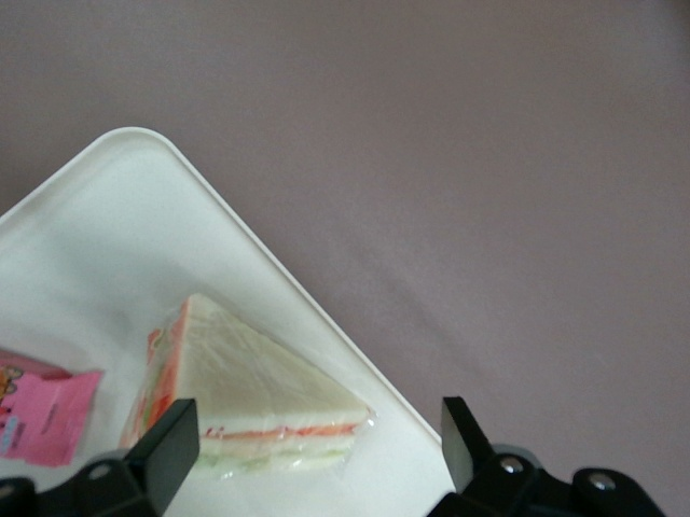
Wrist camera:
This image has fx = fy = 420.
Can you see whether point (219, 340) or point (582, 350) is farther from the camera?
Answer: Point (582, 350).
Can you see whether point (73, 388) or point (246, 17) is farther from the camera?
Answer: Point (246, 17).
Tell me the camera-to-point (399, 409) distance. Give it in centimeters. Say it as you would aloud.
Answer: Twenty-nine centimetres.
